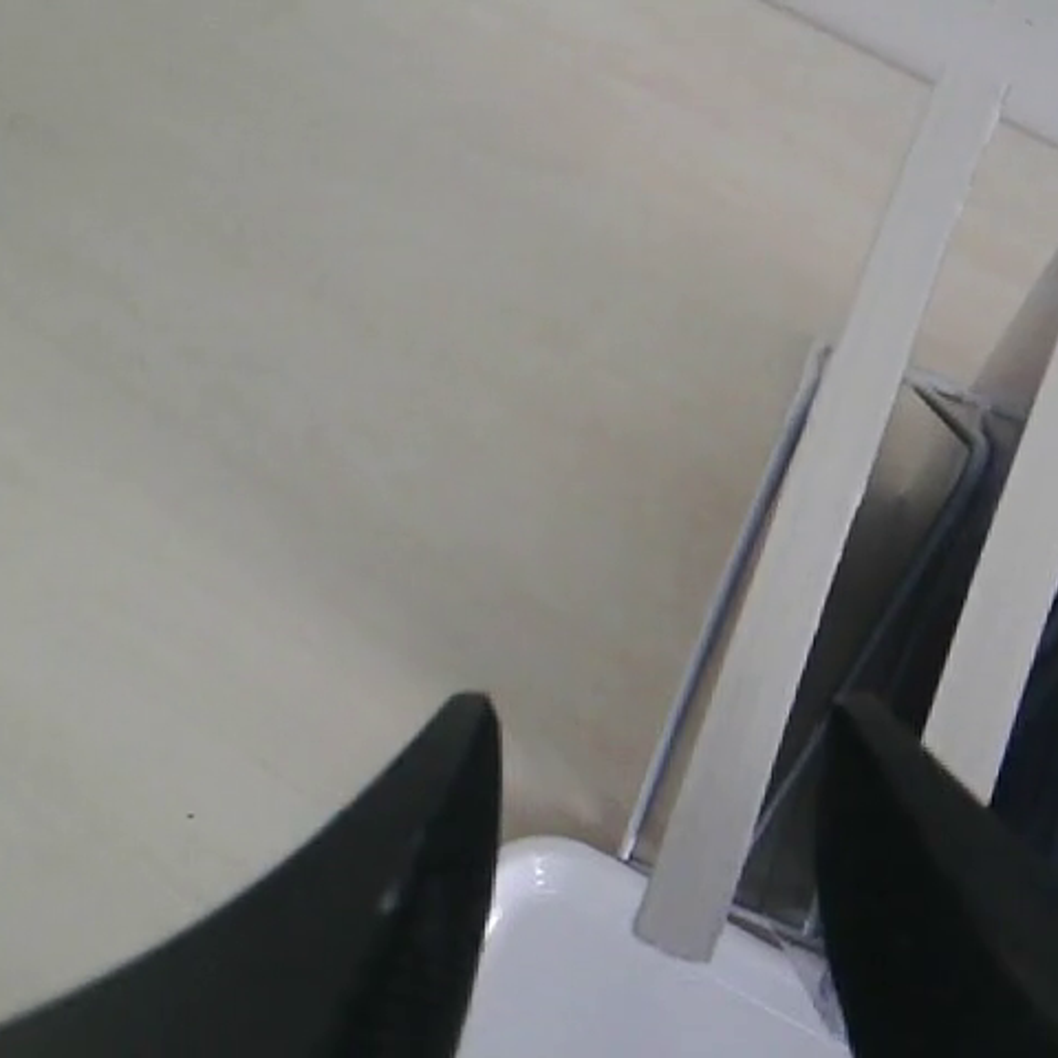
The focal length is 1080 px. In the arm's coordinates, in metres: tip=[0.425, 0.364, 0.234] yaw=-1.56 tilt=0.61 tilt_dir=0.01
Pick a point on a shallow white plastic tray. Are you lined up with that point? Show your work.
Shallow white plastic tray: pixel (611, 970)
Spot straight below the gripper: (664, 772)
Offset right in the image ≈ -0.012 m
Offset up in the image ≈ -0.058 m
Image right, in the arm's axes = (cos(yaw), sin(yaw)) = (cos(-1.56), sin(-1.56)) = (0.011, -1.000)
Image up, in the arm's axes = (-sin(yaw), cos(yaw)) = (1.000, 0.011)
Move = offset right × image right + offset up × image up = -0.012 × (0.011, -1.000) + (-0.058) × (1.000, 0.011) = (-0.058, 0.011) m
Goal = tip + move = (0.425, 0.364) + (-0.058, 0.011) = (0.367, 0.375) m
Distance to move = √((-0.058)² + 0.011²) = 0.059 m
Lined up (within 0.02 m)? 0.059 ≥ 0.02, so no
